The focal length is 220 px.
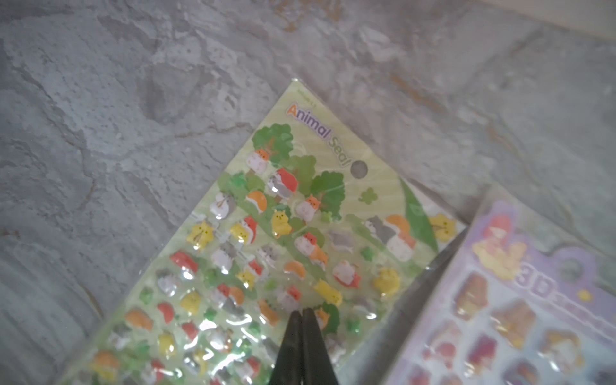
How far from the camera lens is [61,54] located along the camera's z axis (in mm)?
115

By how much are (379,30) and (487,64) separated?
0.051m

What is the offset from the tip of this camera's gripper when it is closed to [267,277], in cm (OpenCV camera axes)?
(-1.7, -1.5, 0.8)

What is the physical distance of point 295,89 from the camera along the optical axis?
10.4 cm

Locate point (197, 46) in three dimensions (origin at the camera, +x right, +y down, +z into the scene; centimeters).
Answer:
(-5.3, -7.1, 10.9)

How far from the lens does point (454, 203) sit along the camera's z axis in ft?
0.318

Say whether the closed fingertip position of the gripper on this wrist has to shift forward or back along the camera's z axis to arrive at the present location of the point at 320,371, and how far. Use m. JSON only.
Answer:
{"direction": "back", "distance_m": 0.033}

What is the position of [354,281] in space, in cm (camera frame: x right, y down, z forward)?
(2.4, 3.7, 10.0)

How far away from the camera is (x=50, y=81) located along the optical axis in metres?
0.115

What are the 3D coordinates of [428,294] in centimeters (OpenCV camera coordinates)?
(5.7, 4.1, 9.7)

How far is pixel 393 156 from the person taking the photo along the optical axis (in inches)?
3.92

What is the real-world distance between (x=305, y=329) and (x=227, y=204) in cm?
6.2

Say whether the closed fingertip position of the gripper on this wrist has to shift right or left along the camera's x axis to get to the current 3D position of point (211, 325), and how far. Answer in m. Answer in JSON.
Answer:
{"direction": "left", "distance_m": 0.044}

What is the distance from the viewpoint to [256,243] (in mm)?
104

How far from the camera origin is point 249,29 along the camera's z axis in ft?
0.350

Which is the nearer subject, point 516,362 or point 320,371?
point 320,371

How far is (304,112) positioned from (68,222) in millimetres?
133

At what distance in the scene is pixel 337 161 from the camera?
4.00 inches

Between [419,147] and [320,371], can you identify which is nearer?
[320,371]

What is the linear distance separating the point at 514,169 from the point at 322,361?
110mm

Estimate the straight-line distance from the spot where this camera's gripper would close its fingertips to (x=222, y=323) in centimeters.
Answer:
4.1

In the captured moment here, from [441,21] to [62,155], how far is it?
19.9cm

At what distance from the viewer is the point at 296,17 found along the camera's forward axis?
4.14 inches

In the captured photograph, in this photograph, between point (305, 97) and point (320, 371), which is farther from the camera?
point (305, 97)
